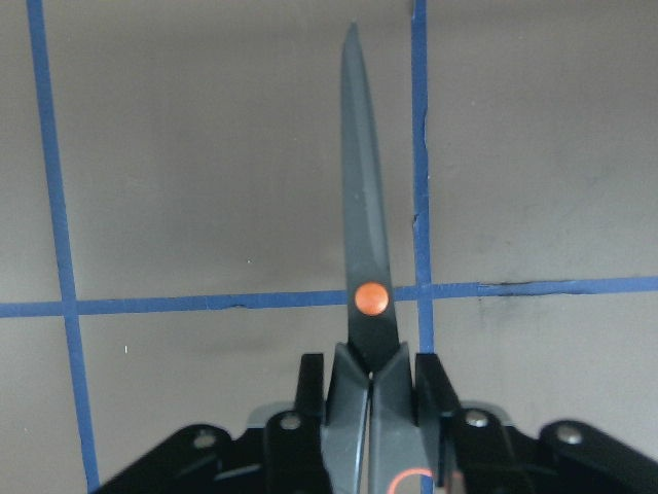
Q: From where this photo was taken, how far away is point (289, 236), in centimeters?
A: 31.9 centimeters
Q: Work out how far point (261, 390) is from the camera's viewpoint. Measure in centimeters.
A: 32.9 centimeters
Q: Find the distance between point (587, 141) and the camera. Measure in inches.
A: 12.5 inches
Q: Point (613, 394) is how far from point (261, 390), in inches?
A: 9.7 inches
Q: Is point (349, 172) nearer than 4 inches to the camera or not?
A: no
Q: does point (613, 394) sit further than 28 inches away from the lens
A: no
